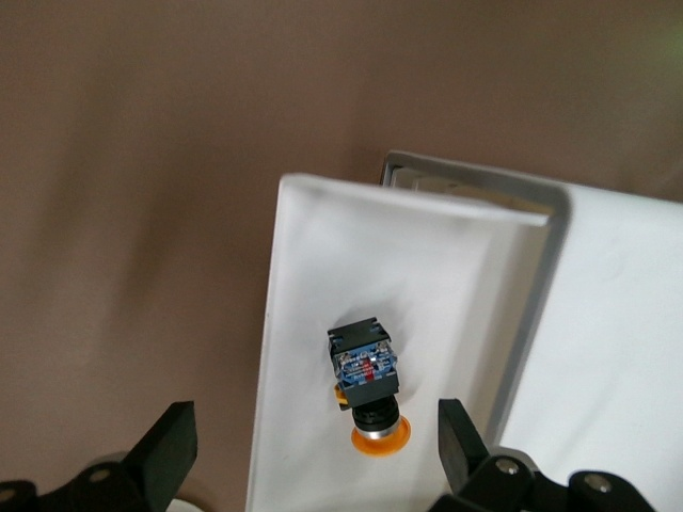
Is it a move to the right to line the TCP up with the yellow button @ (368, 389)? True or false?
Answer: true
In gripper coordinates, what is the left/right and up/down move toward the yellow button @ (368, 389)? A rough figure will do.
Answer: Shift 3 cm to the right and 3 cm down.
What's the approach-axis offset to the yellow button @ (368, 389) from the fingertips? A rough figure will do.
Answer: The yellow button @ (368, 389): 8 cm.
